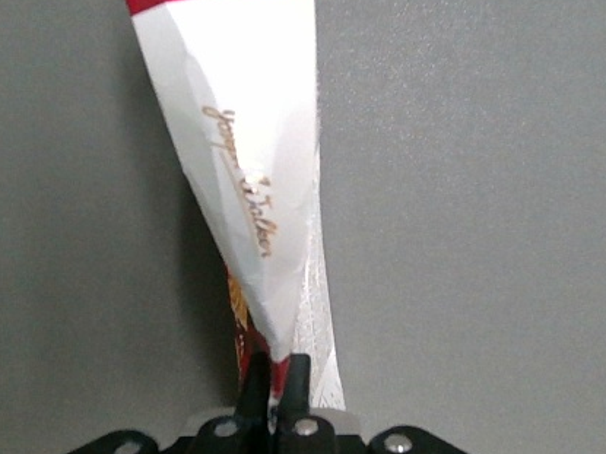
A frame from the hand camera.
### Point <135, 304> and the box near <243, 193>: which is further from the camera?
point <135, 304>

